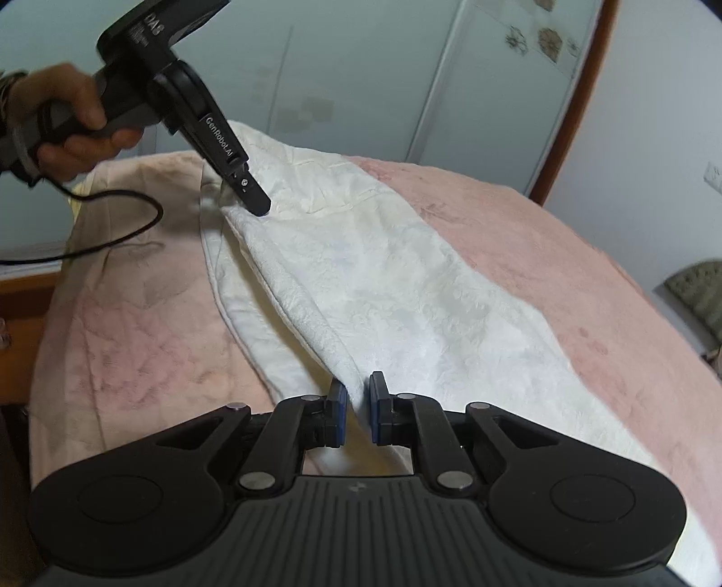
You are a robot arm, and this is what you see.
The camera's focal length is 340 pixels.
> Camera-to-point column 205, row 80 range in cm? Leave out the unit.
61.9
> What distance is point column 158, row 167 from the camera at in cm? Leave out the unit.
33.1
> What's the depth to point column 595, row 319 in cm? Leave out the unit.
36.9
> I need to know which is nearer the camera, point column 551, row 298 or point column 176, row 280.
point column 176, row 280
> depth from camera for point column 586, row 81
(Unit: cm) Leave out the unit.
105.2
> Work out how far point column 595, row 319 is from point column 205, row 80. (Unit: cm) Leave out the unit.
90.5
> Where along the depth axis is point column 414, row 35, counting from the camera in cm? Leave out the unit.
72.8
